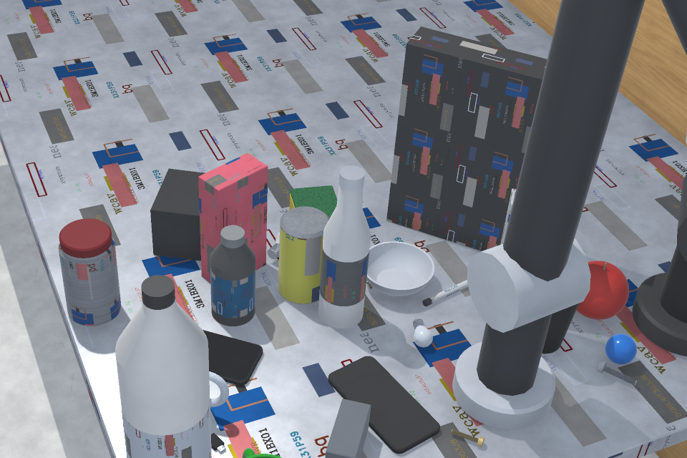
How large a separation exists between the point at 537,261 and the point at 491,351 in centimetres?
15.7

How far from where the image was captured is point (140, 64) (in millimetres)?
1844

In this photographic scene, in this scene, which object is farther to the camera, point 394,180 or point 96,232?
point 394,180

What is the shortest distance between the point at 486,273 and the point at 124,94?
871 mm

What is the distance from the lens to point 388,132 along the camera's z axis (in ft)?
5.64

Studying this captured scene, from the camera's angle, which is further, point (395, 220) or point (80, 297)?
point (395, 220)

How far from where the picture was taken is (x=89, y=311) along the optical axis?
1.30 m

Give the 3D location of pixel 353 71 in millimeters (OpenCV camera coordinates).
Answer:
(18, -289, 1873)

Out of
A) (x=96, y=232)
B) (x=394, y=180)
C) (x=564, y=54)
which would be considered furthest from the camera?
(x=394, y=180)

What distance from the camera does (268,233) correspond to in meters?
1.49

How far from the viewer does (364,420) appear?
1.17 meters

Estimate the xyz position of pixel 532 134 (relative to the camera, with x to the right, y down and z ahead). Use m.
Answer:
(0.189, -0.094, 1.024)

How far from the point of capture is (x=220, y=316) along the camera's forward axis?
133.2 cm

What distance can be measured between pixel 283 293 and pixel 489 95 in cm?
37.9

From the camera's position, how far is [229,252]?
4.186ft

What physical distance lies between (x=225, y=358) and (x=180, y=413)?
11.75 inches

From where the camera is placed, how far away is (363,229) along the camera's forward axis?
1.26 metres

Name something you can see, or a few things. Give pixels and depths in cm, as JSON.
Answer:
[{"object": "ball", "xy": [620, 349], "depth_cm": 130.2}, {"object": "box", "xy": [461, 136], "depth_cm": 139.2}]
